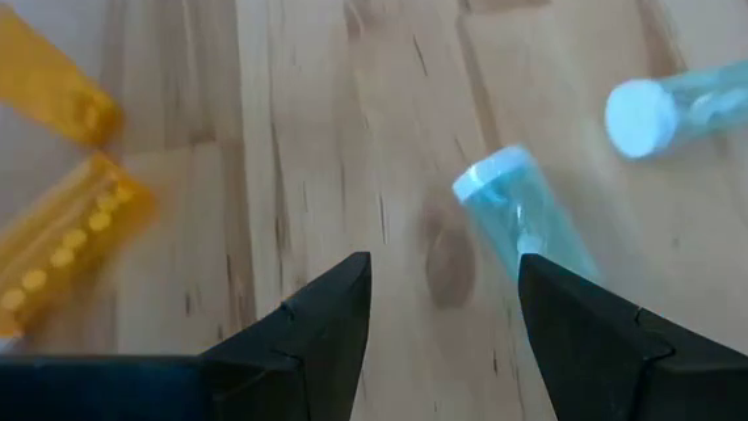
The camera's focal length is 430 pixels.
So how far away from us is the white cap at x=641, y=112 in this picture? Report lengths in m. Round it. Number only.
0.15
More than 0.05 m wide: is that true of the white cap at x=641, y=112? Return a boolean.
false
